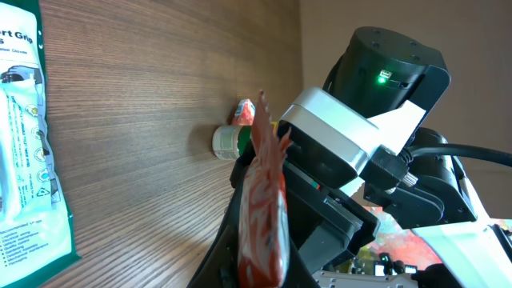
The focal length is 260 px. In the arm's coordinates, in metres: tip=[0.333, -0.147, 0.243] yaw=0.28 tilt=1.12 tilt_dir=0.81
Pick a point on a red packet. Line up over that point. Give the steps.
Red packet: at (264, 237)
Going straight down, the gripper lands at: (11, 187)
Offset right in the image ≈ -0.021 m, ignoring height (the point only appears right of the landing spot because of the viewpoint)
Offset up in the image ≈ 0.008 m, ignoring height (the point only appears below the landing spot because of the viewpoint)
Image right, in the arm's axes = (cos(yaw), sin(yaw)) = (cos(0.28), sin(0.28)) = (0.961, 0.276)
Image up, in the arm's axes = (-sin(yaw), cos(yaw)) = (-0.276, 0.961)
Move = offset right × image right + offset up × image up = -0.021 × (0.961, 0.276) + 0.008 × (-0.276, 0.961) = (-0.022, 0.002) m
Target = tip + move = (0.333, -0.147) + (-0.022, 0.002) = (0.311, -0.145) m
Distance to move = √((-0.022)² + 0.002²) = 0.022 m
Lined up before moving (within 0.02 m)? 0.022 ≥ 0.02, so no
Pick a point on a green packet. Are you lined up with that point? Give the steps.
Green packet: at (38, 250)
Going straight down, the gripper lands at: (11, 187)
Offset right in the image ≈ 0.029 m
Offset up in the image ≈ -0.066 m
Image right, in the arm's axes = (cos(yaw), sin(yaw)) = (cos(0.28), sin(0.28)) = (0.961, 0.276)
Image up, in the arm's axes = (-sin(yaw), cos(yaw)) = (-0.276, 0.961)
Move = offset right × image right + offset up × image up = 0.029 × (0.961, 0.276) + (-0.066) × (-0.276, 0.961) = (0.046, -0.055) m
Target = tip + move = (0.333, -0.147) + (0.046, -0.055) = (0.379, -0.202) m
Distance to move = √(0.046² + (-0.055)²) = 0.072 m
Lined up (within 0.02 m)? 0.072 ≥ 0.02, so no
